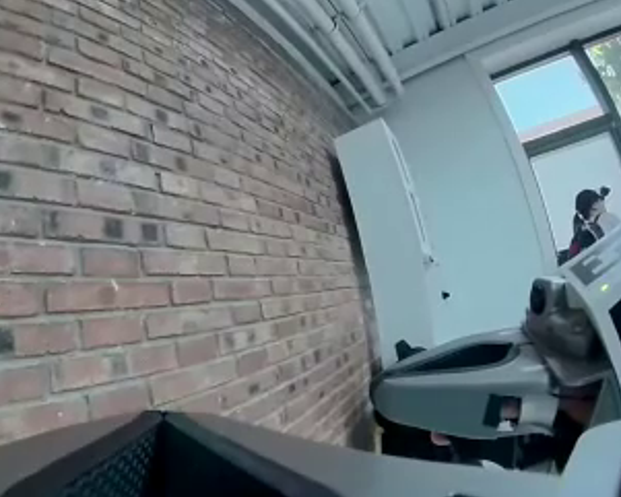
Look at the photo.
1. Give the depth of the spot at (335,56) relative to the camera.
202.5 cm.
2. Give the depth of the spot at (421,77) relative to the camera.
270.7 cm.
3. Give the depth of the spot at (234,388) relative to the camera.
64.6 cm.
